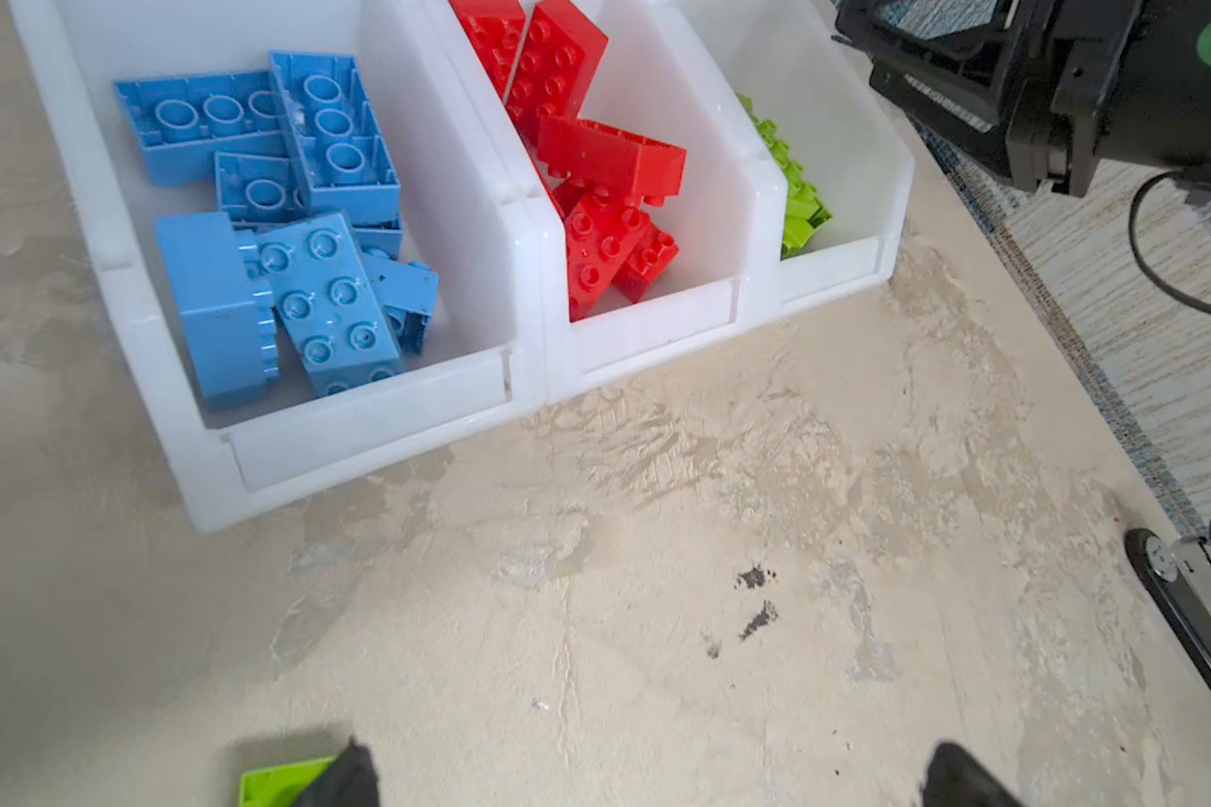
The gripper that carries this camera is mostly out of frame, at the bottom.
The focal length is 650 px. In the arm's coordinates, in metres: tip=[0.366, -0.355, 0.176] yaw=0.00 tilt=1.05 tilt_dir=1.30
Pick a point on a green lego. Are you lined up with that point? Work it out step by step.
Green lego: pixel (272, 785)
Going straight down, the gripper lands at: (448, 791)
Offset right in the picture: about -0.053 m
Offset up in the picture: about 0.002 m
Picture right, in the arm's axes = (cos(yaw), sin(yaw)) = (cos(0.00), sin(0.00)) = (1.000, 0.000)
Picture up, in the arm's axes = (-sin(yaw), cos(yaw)) = (0.000, 1.000)
Move = offset right * picture right + offset up * picture up = -0.053 * (1.000, 0.000) + 0.002 * (0.000, 1.000) = (-0.053, 0.002) m
New position = tip + move = (0.366, -0.355) + (-0.053, 0.002) = (0.313, -0.353) m
Distance to move = sqrt((-0.053)^2 + 0.002^2) = 0.053 m
Lined up (within 0.02 m)? 0.053 >= 0.02, so no
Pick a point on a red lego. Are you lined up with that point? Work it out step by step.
Red lego: pixel (562, 51)
Going straight down, the gripper lands at: (448, 791)
Offset right in the picture: about 0.000 m
Offset up in the picture: about 0.276 m
Picture right, in the arm's axes = (cos(yaw), sin(yaw)) = (cos(0.00), sin(0.00)) = (1.000, 0.000)
Picture up, in the arm's axes = (-sin(yaw), cos(yaw)) = (0.000, 1.000)
Move = offset right * picture right + offset up * picture up = 0.000 * (1.000, 0.000) + 0.276 * (0.000, 1.000) = (0.000, 0.276) m
New position = tip + move = (0.366, -0.355) + (0.000, 0.276) = (0.366, -0.079) m
Distance to move = sqrt(0.000^2 + 0.276^2) = 0.276 m
Lined up (within 0.02 m)? 0.276 >= 0.02, so no
